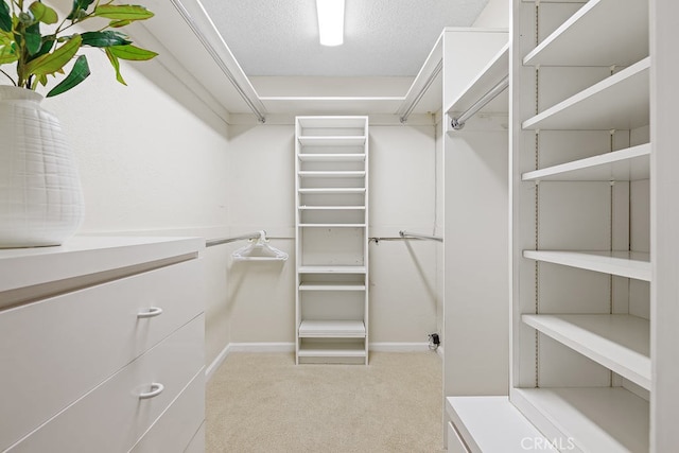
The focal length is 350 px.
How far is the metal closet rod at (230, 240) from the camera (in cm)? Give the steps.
Edge pixels: (205, 243), (263, 234)
Actual span ~ 37.2 cm
Apparent span = sqrt((263 - 205)**2 + (243 - 234)**2) = 59 px
Distance from the camera = focal length * actual span / apparent span = 350 * 37.2 / 59 = 220.7 cm
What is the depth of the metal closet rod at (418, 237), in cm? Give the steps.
Edge pixels: (398, 234), (443, 240)
Actual span ~ 38.2 cm
Apparent span = sqrt((443 - 398)**2 + (240 - 234)**2) = 45 px
Distance from the camera = focal length * actual span / apparent span = 350 * 38.2 / 45 = 297.1 cm
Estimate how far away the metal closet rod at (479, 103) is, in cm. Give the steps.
Edge pixels: (450, 128), (508, 83)
Actual span ~ 33.6 cm
Apparent span = sqrt((508 - 450)**2 + (128 - 83)**2) = 73 px
Distance from the camera = focal length * actual span / apparent span = 350 * 33.6 / 73 = 161.1 cm
